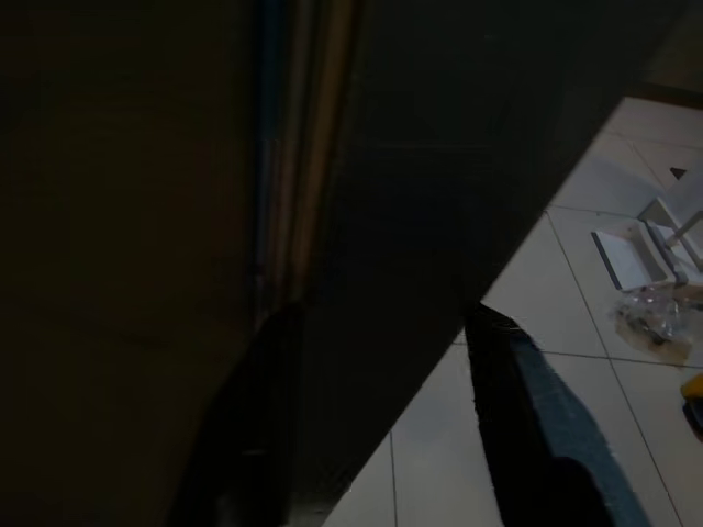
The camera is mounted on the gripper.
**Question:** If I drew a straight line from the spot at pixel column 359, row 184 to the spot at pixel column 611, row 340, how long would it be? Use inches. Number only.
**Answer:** 44.1

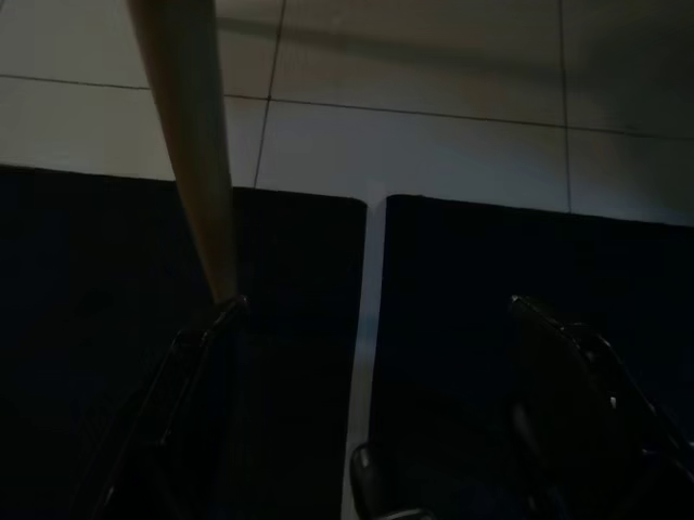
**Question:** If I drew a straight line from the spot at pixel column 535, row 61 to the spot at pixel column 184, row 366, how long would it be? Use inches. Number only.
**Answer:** 39.4

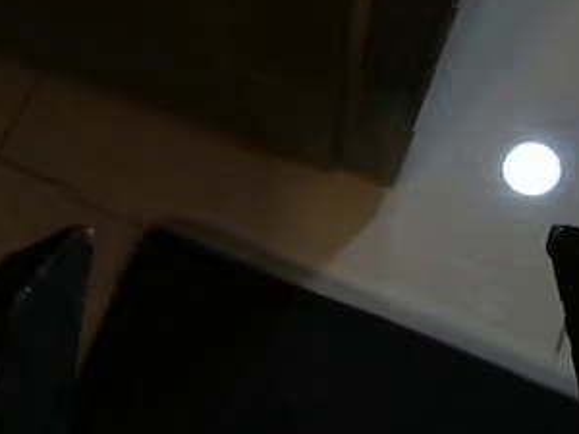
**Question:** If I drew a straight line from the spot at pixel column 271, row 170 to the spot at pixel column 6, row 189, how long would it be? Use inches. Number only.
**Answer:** 11.0

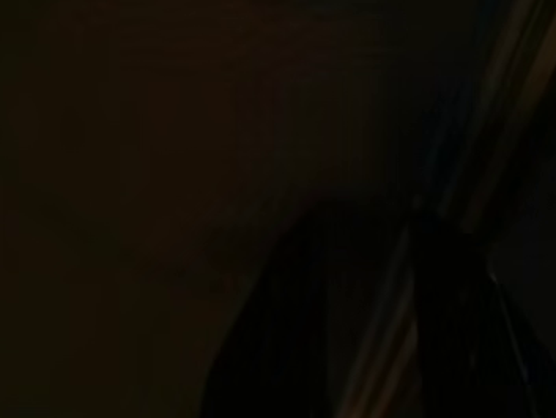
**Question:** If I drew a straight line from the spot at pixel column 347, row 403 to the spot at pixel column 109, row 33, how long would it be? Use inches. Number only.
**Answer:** 3.1

